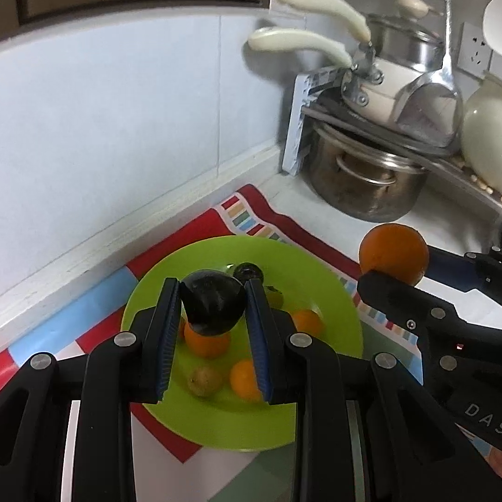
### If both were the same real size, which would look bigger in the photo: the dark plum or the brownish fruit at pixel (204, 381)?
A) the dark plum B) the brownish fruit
A)

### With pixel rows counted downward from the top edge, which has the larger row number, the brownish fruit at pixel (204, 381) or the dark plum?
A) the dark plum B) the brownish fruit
B)

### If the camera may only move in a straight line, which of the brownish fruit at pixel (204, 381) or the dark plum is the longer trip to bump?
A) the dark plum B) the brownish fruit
B)

